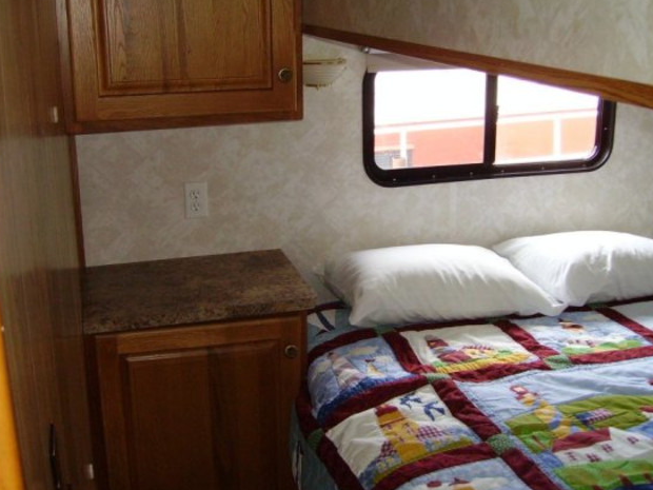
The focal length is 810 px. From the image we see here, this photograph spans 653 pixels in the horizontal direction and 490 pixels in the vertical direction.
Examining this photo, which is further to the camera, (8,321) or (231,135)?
(231,135)

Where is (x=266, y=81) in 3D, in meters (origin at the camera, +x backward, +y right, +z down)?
(-2.24, -0.16, -0.45)

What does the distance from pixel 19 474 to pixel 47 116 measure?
87cm

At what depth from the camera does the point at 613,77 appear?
34.5 inches

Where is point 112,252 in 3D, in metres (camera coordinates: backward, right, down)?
(-2.63, -0.69, 0.02)

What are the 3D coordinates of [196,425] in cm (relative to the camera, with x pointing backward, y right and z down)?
(-233, -37, 51)

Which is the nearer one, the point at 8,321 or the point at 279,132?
the point at 8,321

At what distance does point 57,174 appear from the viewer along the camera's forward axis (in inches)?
61.5

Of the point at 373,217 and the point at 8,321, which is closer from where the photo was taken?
the point at 8,321

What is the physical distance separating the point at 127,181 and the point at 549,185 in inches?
59.9

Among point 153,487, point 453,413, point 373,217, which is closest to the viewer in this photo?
point 453,413

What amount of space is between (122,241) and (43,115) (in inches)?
56.8

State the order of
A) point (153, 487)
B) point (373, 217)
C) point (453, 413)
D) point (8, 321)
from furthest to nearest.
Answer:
point (373, 217)
point (153, 487)
point (453, 413)
point (8, 321)

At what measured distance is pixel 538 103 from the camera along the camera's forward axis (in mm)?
3124

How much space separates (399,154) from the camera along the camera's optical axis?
9.50ft

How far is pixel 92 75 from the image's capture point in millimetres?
2122

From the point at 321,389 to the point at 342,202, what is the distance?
2.63 feet

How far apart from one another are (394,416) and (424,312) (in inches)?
21.3

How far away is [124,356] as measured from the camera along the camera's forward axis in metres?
2.23

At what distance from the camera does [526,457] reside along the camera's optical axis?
5.83ft

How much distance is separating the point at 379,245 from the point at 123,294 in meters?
0.94

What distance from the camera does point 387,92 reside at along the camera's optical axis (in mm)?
2799

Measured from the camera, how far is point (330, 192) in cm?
278
